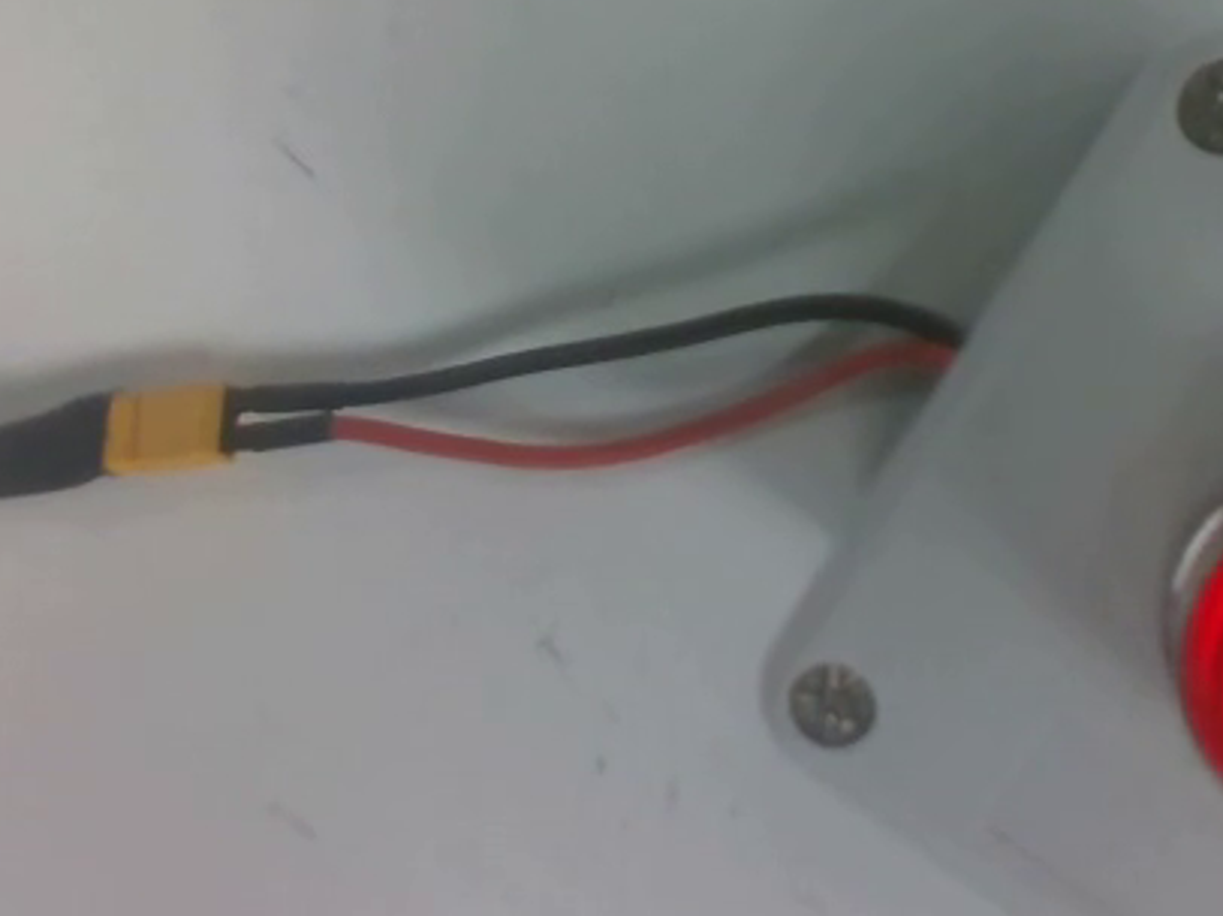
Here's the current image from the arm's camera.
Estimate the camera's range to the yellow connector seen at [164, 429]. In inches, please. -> 9.1 inches.
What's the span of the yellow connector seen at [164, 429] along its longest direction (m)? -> 0.015 meters.
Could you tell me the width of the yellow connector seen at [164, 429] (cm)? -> 1.0 centimeters.
